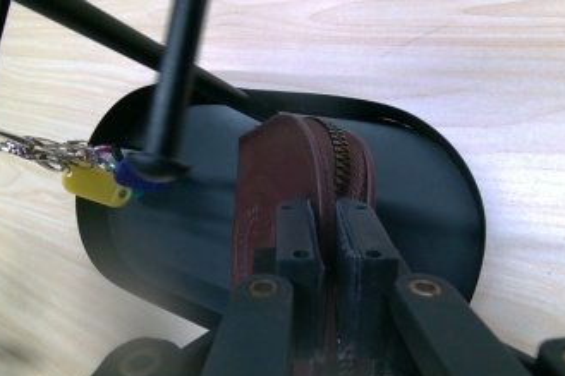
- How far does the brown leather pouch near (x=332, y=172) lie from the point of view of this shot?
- 12.1 cm
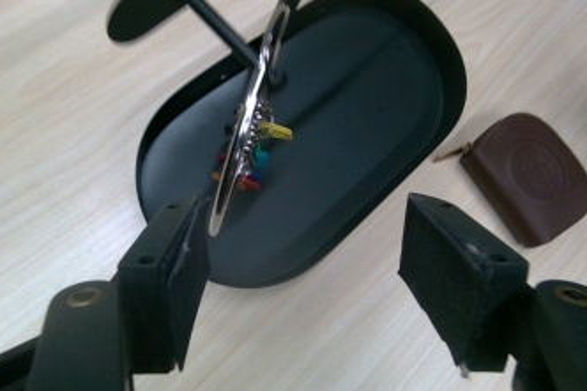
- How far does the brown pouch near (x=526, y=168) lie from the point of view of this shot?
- 32.2 cm
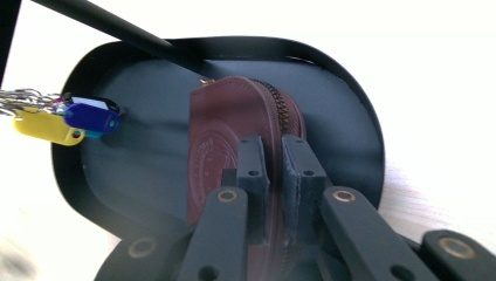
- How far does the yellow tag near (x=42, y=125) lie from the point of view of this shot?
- 18.6 cm
